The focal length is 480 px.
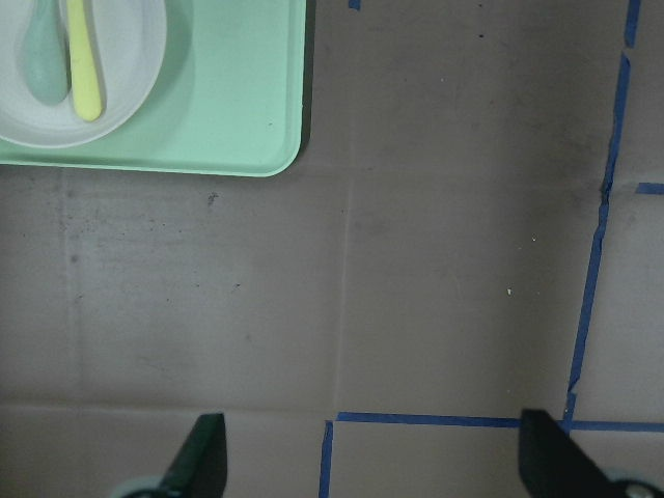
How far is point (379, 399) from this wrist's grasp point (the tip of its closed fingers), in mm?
322

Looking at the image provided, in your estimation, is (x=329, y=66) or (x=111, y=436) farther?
(x=111, y=436)

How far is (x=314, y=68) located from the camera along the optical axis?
1.335ft

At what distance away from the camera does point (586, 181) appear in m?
0.431

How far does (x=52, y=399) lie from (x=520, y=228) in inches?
18.43

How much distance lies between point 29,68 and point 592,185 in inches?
19.54

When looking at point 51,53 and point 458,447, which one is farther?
point 458,447

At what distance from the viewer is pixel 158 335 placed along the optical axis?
1.473ft

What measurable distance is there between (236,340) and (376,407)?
15.0 cm

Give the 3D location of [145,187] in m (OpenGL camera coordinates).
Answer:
(-0.164, 0.056, -0.422)

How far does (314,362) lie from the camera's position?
0.459 m

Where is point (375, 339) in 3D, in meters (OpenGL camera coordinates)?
(0.039, -0.084, -0.456)

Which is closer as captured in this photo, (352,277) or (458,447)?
(352,277)

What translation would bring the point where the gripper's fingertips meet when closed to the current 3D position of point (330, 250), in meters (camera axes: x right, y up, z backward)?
(-0.015, 0.058, -0.277)

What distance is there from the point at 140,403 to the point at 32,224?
19.1cm

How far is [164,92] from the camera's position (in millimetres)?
407

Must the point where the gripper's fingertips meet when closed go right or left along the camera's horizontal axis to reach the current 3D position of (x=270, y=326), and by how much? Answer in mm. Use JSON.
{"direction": "left", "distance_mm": 71}

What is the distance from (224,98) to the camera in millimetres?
409

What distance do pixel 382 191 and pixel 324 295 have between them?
0.357ft

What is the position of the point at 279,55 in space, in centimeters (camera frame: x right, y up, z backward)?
(-4.5, 16.4, -40.4)

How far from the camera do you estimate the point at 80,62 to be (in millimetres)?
391

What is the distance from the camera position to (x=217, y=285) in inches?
17.37

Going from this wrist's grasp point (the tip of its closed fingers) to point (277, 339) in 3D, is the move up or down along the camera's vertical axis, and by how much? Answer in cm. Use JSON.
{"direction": "down", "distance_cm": 2.6}

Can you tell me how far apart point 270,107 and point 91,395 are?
1.046 feet

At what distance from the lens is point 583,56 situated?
41.0 cm
